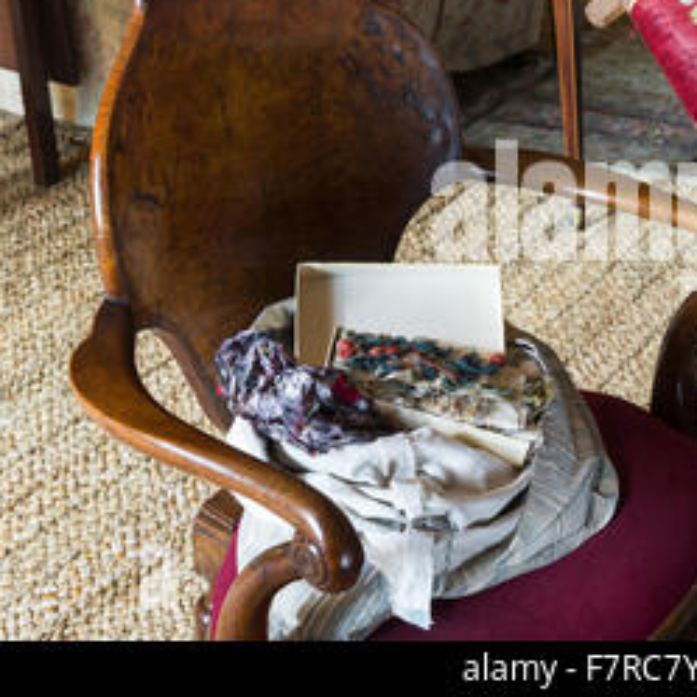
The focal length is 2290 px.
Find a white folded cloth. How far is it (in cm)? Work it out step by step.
Pixel: (435, 516)
Opposite edges: (239, 564), (614, 474)
Apparent size = sqrt((614 - 239)**2 + (564 - 474)**2) = 386 px
Actual size ~ 34.5 cm
Distance = focal length * actual size / apparent size = 2290 * 34.5 / 386 = 204.7 cm
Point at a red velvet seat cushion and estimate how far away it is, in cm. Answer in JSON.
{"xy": [603, 564], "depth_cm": 209.2}
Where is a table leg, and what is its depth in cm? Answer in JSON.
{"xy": [26, 15], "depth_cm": 362.2}
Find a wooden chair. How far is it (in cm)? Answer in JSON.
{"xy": [340, 180], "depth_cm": 235.5}
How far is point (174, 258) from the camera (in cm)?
219.7
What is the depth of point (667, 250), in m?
3.60
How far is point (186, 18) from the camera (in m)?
2.21
